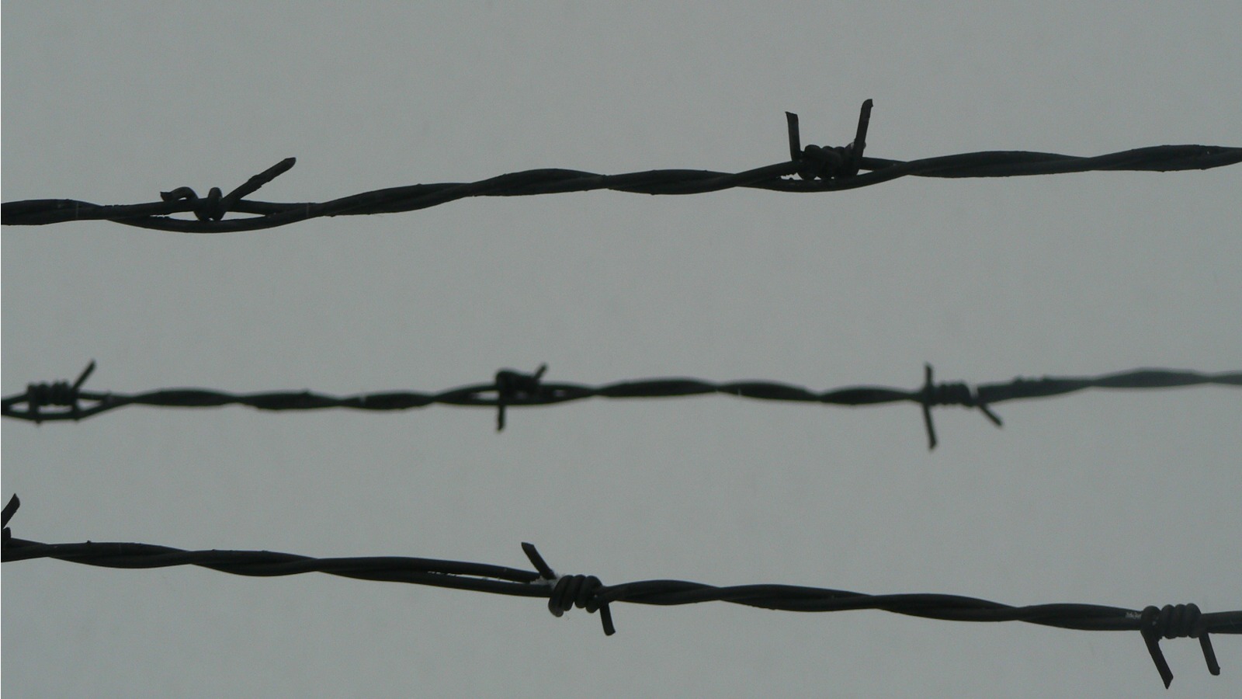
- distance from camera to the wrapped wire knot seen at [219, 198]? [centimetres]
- 29.9 cm.
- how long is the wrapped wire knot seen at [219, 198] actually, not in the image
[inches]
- 1.1 in.
